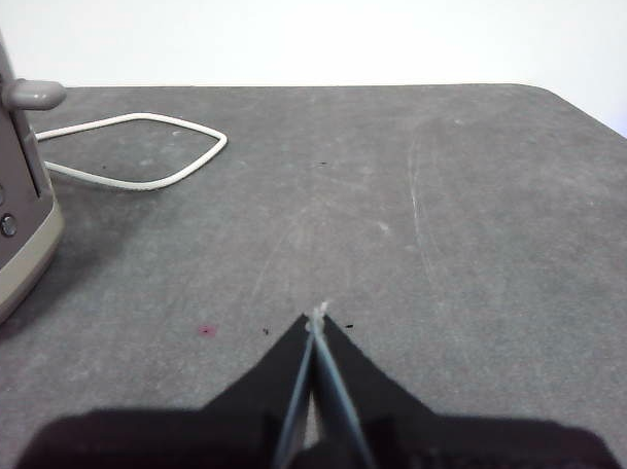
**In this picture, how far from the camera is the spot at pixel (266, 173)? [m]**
0.471

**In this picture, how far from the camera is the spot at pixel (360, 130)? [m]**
0.573

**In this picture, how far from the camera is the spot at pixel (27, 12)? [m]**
0.654

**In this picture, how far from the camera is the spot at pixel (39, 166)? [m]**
0.307

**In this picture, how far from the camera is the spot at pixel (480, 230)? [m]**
0.385

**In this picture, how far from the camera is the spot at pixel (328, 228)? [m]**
0.386

